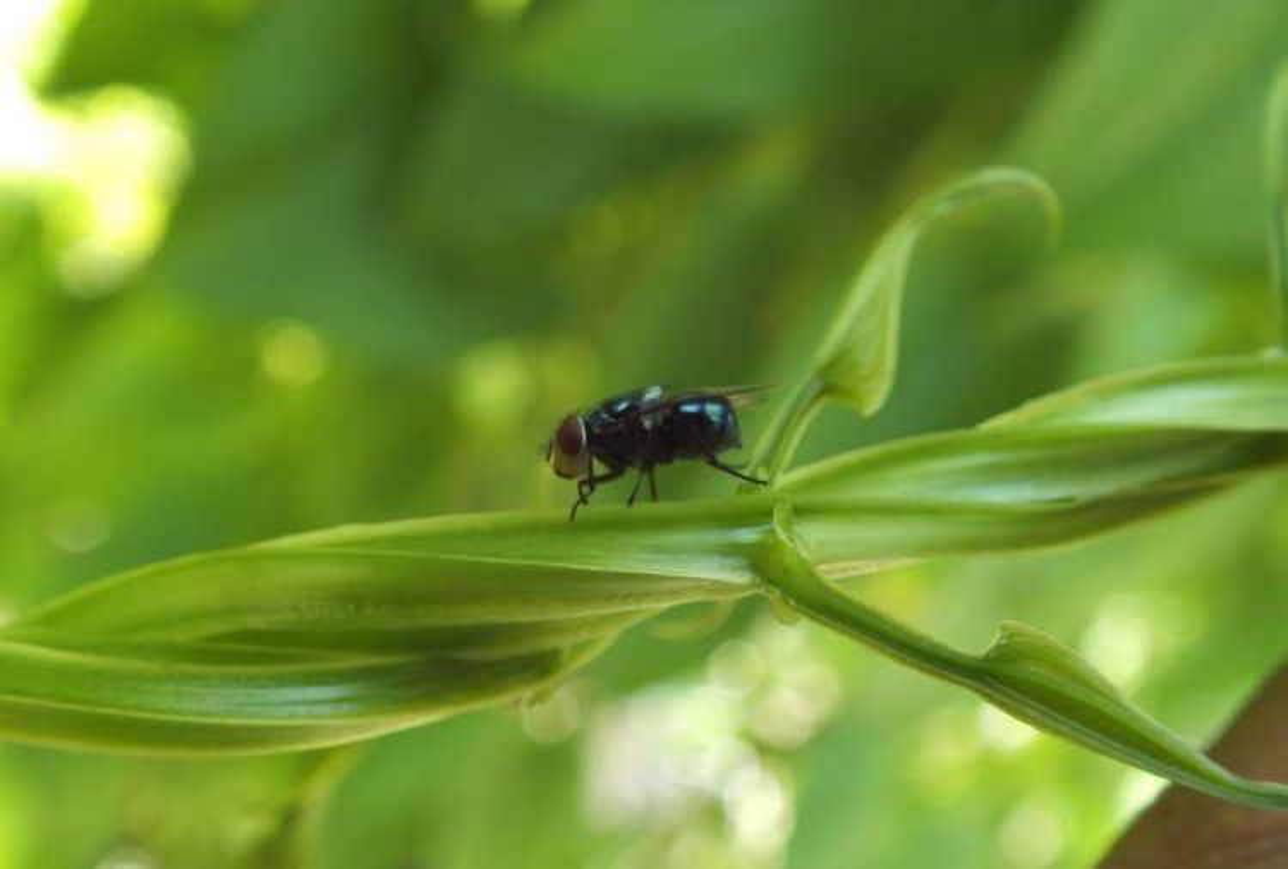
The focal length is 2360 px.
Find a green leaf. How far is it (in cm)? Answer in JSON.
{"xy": [887, 282], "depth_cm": 8.7}
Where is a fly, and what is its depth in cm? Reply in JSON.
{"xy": [648, 437], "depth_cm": 10.3}
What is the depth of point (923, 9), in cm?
12.6
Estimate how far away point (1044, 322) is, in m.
0.131
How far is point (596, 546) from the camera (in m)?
0.076
